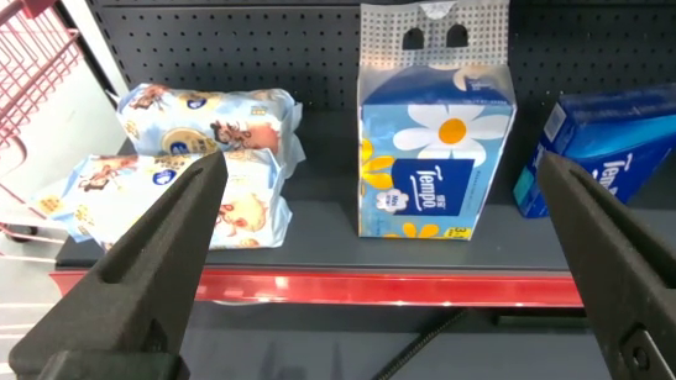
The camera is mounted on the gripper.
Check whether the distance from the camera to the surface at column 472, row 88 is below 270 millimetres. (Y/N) N
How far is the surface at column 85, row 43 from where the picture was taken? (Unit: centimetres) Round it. 59
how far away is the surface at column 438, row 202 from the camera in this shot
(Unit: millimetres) 431
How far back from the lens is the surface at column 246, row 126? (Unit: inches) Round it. 20
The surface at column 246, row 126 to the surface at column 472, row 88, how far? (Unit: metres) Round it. 0.27
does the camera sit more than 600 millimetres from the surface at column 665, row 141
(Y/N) N
